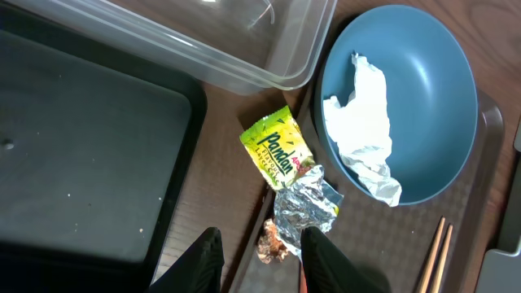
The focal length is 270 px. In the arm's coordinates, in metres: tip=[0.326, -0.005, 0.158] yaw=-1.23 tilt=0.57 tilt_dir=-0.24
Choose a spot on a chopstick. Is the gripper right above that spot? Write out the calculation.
Chopstick: pixel (426, 277)
Going straight down, the gripper lands at: (203, 184)
Error right in the image: about 0.277 m
Error up in the image: about -0.127 m
Image right, in the arm's axes = (cos(yaw), sin(yaw)) = (cos(-1.23), sin(-1.23)) = (0.334, -0.942)
Image up, in the arm's axes = (-sin(yaw), cos(yaw)) = (0.942, 0.334)
Move = error right * image right + error up * image up = 0.277 * (0.334, -0.942) + (-0.127) * (0.942, 0.334) = (-0.027, -0.303) m
Goal = tip + move = (0.326, -0.005) + (-0.027, -0.303) = (0.299, -0.308) m
Length of the move = sqrt((-0.027)^2 + (-0.303)^2) = 0.304 m
Lined up (within 0.02 m)? 0.304 >= 0.02, so no
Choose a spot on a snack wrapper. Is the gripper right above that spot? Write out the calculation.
Snack wrapper: pixel (273, 142)
Going straight down, the gripper lands at: (203, 184)
Error right in the image: about 0.061 m
Error up in the image: about 0.040 m
Image right, in the arm's axes = (cos(yaw), sin(yaw)) = (cos(-1.23), sin(-1.23)) = (0.334, -0.942)
Image up, in the arm's axes = (-sin(yaw), cos(yaw)) = (0.942, 0.334)
Move = error right * image right + error up * image up = 0.061 * (0.334, -0.942) + 0.040 * (0.942, 0.334) = (0.058, -0.044) m
Goal = tip + move = (0.326, -0.005) + (0.058, -0.044) = (0.384, -0.049) m
Length of the move = sqrt(0.058^2 + (-0.044)^2) = 0.073 m
Lined up (within 0.02 m)? 0.073 >= 0.02, so no
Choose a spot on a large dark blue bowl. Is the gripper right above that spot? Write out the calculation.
Large dark blue bowl: pixel (408, 44)
Going straight down, the gripper lands at: (203, 184)
Error right in the image: about 0.227 m
Error up in the image: about 0.157 m
Image right, in the arm's axes = (cos(yaw), sin(yaw)) = (cos(-1.23), sin(-1.23)) = (0.334, -0.942)
Image up, in the arm's axes = (-sin(yaw), cos(yaw)) = (0.942, 0.334)
Move = error right * image right + error up * image up = 0.227 * (0.334, -0.942) + 0.157 * (0.942, 0.334) = (0.224, -0.161) m
Goal = tip + move = (0.326, -0.005) + (0.224, -0.161) = (0.550, -0.166) m
Length of the move = sqrt(0.224^2 + (-0.161)^2) = 0.276 m
Lined up (within 0.02 m)? 0.276 >= 0.02, so no
